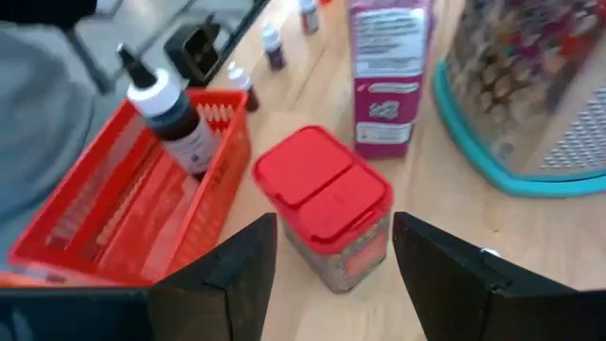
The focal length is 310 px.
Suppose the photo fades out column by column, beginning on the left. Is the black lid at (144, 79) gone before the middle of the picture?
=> yes
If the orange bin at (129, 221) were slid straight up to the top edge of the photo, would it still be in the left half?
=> yes
